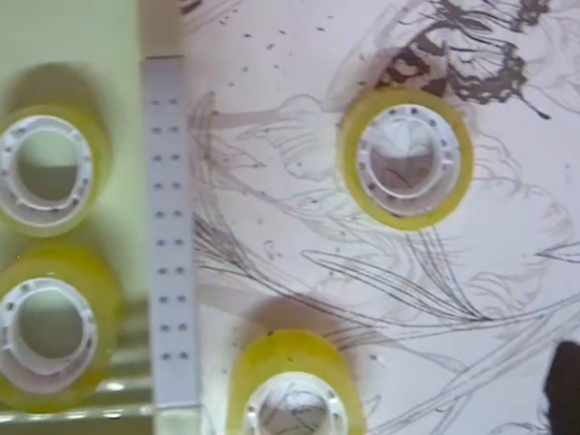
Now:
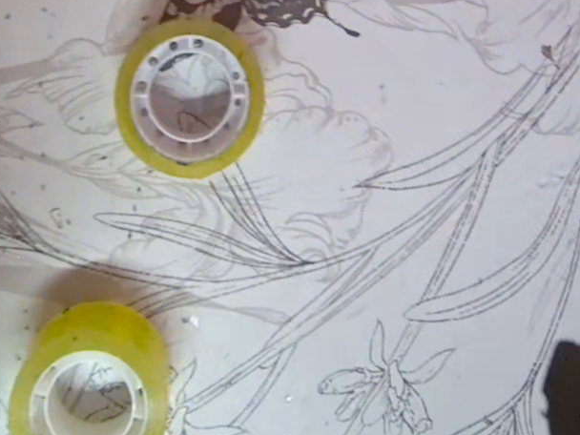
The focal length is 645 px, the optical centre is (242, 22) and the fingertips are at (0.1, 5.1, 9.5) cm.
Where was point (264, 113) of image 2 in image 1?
[471, 179]
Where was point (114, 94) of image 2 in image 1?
[339, 148]
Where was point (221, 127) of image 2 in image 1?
[429, 187]
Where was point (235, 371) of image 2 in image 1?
[413, 410]
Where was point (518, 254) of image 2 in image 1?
out of view
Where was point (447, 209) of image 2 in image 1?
out of view
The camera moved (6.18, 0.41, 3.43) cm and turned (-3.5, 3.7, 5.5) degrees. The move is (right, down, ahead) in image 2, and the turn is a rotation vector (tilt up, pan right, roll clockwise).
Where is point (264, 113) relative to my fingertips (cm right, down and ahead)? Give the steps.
Same point in image 1: (471, 179)
Lens distortion: small
Corrected for the turn = (471, 179) rotated by (3.5, -3.7, -5.5) degrees = (434, 115)
Shift in x = 434 − 264 = 170 px
Pixels from centre = 434 − 242 = 192 px
Depth = (focal length × move right − pixels from centre × move ahead) ÷ shift = (645 × 6.18 − 192 × 3.43) ÷ 170 = (3986.1 − 658.56) ÷ 170 = 3327.54 ÷ 170 = 19.6 cm
Right of the camera ≈ 0.7 cm
Down from the camera ≈ 2.6 cm
From the fingertips = (right, down, depth) − fingertips = (0.7, 2.6, 19.6) − (0.1, 5.1, 9.5) = (0.6, -2.5, 10.1) cm
Between the fingers? no
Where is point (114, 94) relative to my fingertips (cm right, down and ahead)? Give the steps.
Same point in image 1: (339, 148)
Lens distortion: small
Corrected for the turn = (339, 148) rotated by (3.5, -3.7, -5.5) degrees = (306, 99)
Shift in x = 306 − 114 = 192 px
Pixels from centre = 306 − 242 = 64 px
Depth = (focal length × move right − pixels from centre × move ahead) ÷ shift = (645 × 6.18 − 64 × 3.43) ÷ 192 = (3986.1 − 219.52) ÷ 192 = 3766.58 ÷ 192 = 19.6 cm
Right of the camera ≈ -3.9 cm
Down from the camera ≈ 2.0 cm
From the fingertips = (right, down, depth) − fingertips = (-3.9, 2.0, 19.6) − (0.1, 5.1, 9.5) = (-4.0, -3.1, 10.1) cm
Between the fingers? no
